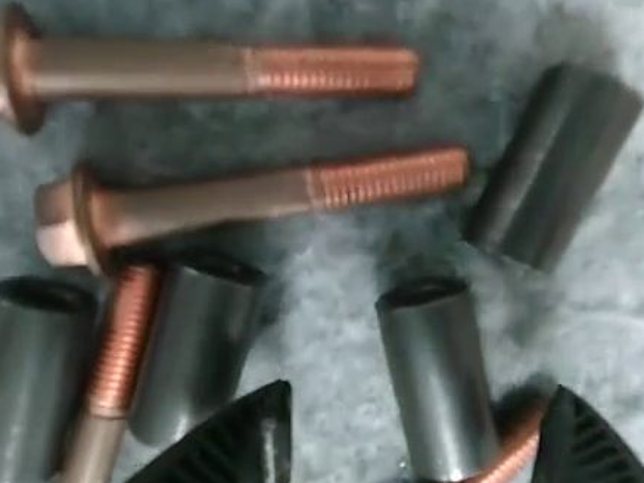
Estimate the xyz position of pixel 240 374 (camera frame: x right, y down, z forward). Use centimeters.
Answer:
(-1.6, 2.6, 13.0)

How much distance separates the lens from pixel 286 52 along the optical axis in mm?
114

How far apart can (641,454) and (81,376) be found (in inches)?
4.44

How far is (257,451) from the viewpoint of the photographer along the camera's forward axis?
0.356 feet

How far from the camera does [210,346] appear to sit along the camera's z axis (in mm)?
115

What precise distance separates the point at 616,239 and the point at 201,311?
3.12 inches

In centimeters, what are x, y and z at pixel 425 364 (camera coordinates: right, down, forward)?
(1.8, 2.2, 11.7)

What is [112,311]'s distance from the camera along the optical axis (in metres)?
0.120

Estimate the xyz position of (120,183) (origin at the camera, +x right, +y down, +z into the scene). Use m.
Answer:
(-0.036, -0.010, 0.122)

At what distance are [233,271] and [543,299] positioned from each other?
6.0 cm

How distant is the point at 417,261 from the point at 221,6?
2.25 inches

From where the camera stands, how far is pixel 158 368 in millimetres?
116

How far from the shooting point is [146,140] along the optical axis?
0.398 ft

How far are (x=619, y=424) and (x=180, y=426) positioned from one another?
0.289ft

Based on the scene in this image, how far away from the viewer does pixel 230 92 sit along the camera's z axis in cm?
11.3

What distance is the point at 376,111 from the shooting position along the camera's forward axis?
0.121m

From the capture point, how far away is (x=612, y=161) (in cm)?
11.3

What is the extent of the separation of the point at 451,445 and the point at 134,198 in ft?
0.235
